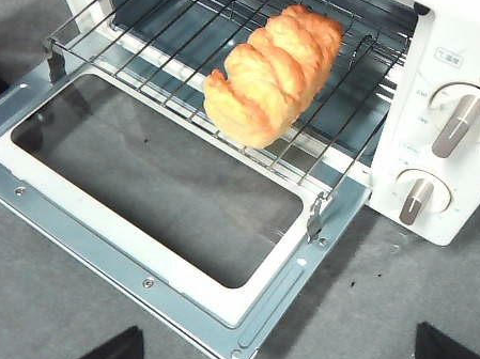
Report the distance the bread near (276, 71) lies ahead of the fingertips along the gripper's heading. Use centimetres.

21.6 cm

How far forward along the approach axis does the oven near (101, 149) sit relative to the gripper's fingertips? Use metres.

0.306 m

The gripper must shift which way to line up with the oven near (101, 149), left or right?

Left

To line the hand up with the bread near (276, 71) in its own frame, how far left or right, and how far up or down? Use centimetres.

Left by 0.2 cm; up by 5.3 cm

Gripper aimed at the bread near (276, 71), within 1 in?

No

